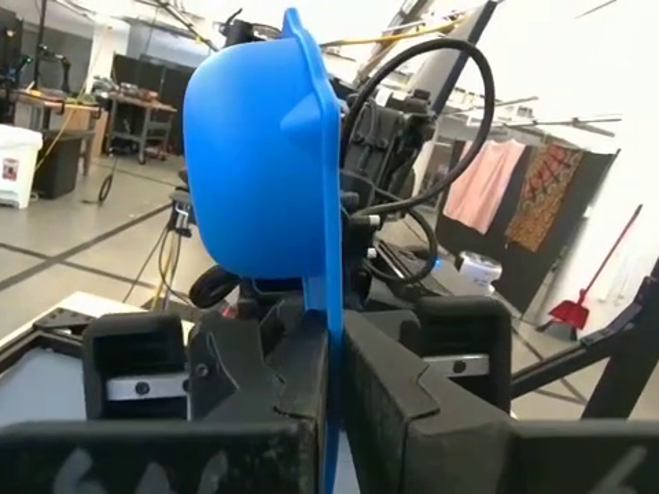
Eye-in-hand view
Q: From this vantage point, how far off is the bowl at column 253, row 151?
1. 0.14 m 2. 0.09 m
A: 2.
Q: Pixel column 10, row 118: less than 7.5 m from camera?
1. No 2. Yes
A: 2.
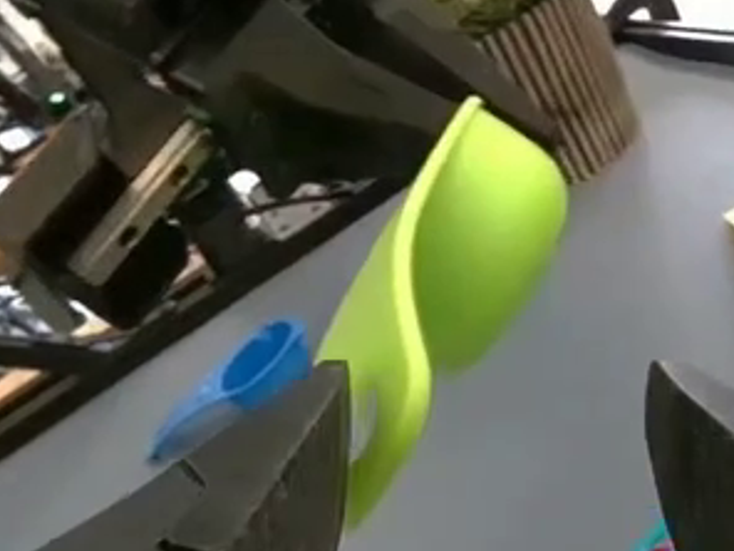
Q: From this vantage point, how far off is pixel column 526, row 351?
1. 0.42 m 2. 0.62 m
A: 1.
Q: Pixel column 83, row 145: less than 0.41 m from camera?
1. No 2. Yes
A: 2.
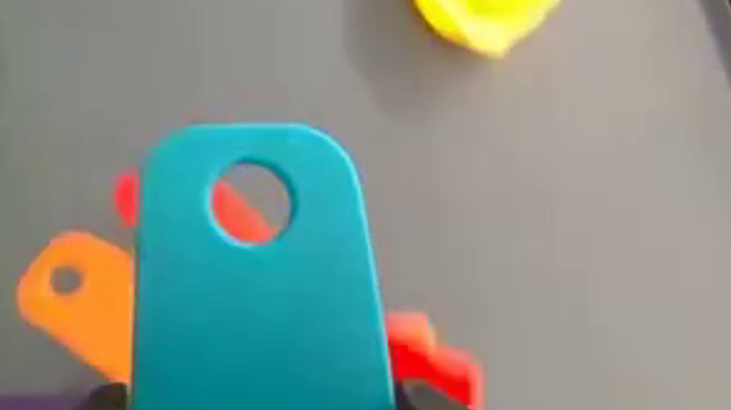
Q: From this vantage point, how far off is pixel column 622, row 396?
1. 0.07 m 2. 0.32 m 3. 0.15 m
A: 2.
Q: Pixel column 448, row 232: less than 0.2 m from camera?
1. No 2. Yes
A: 1.
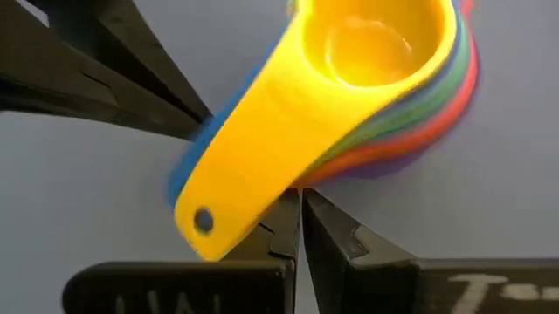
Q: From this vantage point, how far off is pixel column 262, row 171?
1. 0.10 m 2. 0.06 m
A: 1.
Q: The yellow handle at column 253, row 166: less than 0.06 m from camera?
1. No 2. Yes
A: 1.
